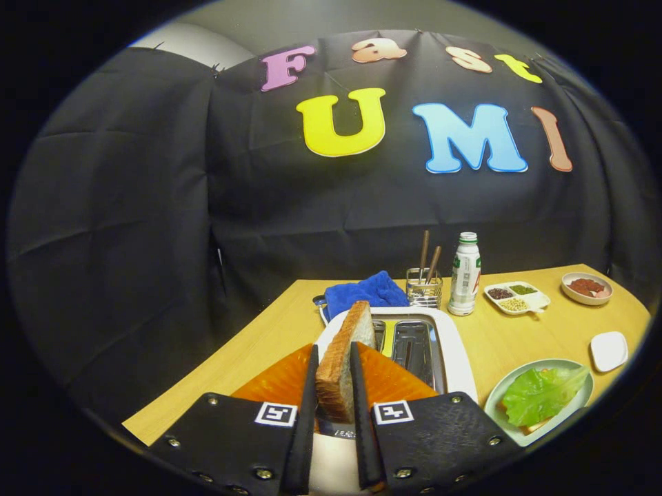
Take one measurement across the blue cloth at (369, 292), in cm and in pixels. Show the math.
Real size ≈ 16.3 cm
Opposite edges: (326, 301), (399, 287)
Apparent size = √((399 − 326)² + (301 − 287)²) = 74 px
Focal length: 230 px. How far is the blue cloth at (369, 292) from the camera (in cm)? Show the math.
Distance from the camera = focal length × real size ÷ apparent size = 230 × 16.3 ÷ 74 = 50.7 cm
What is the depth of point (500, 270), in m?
0.60
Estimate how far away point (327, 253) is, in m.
0.75
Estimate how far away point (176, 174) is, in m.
0.65
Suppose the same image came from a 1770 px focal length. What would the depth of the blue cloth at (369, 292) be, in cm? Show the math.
Distance from the camera = focal length × real size ÷ apparent size = 1770 × 16.3 ÷ 74 = 389.9 cm
